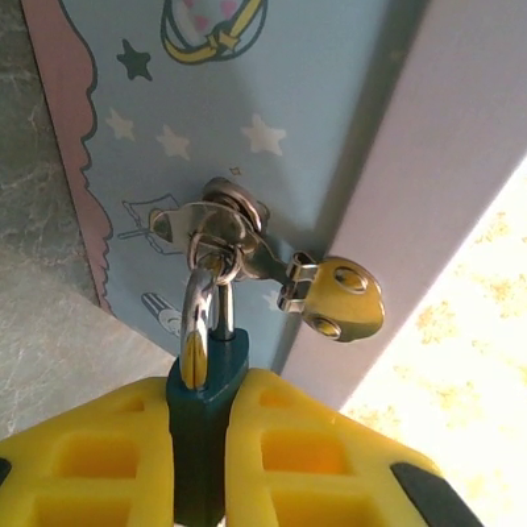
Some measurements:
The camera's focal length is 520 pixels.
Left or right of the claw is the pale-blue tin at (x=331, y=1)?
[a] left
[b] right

[b] right

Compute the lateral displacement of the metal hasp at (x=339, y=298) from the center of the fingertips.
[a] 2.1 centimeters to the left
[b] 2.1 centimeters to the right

[b] 2.1 centimeters to the right

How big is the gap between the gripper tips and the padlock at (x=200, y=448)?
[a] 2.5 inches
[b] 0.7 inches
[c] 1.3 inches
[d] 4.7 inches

[b] 0.7 inches

